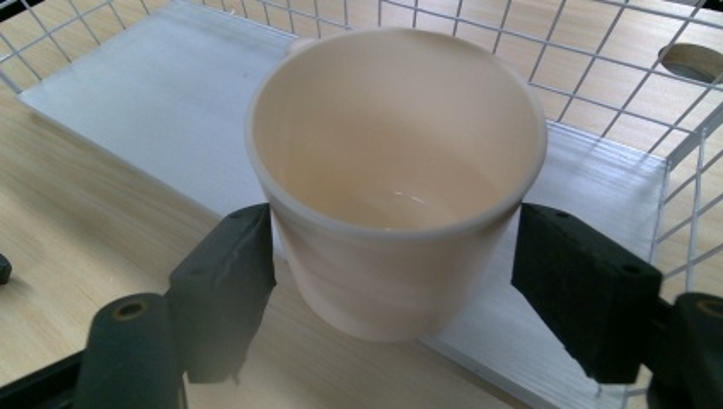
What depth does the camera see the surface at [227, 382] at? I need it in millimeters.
163
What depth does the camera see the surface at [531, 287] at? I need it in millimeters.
94
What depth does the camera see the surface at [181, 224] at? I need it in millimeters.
211
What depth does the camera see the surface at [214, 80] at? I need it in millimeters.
261
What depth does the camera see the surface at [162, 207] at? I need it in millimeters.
218
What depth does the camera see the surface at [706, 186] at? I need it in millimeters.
213
